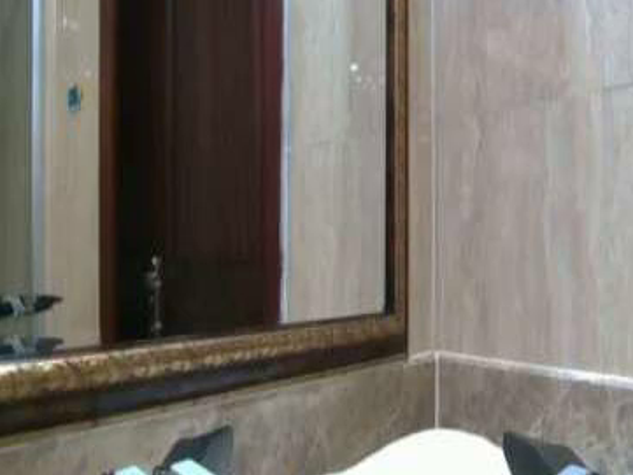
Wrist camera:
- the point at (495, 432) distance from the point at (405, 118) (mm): 368
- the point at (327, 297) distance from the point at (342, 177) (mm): 169
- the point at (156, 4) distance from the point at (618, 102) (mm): 1315
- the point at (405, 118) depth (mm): 837
